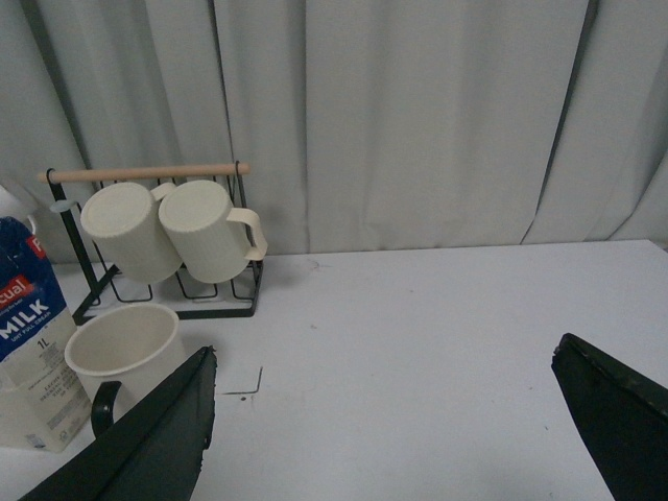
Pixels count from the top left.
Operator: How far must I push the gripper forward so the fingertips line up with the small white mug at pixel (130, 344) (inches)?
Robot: Around 8.9 inches to go.
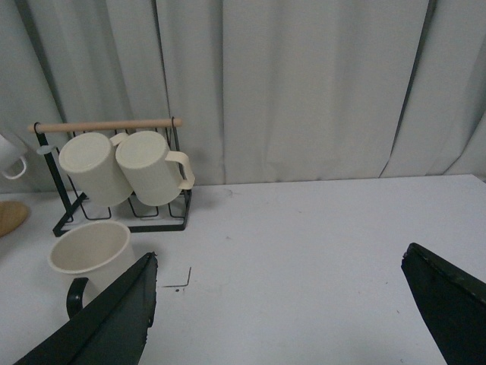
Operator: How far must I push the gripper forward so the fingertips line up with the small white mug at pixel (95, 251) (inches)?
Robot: Around 8.9 inches to go.
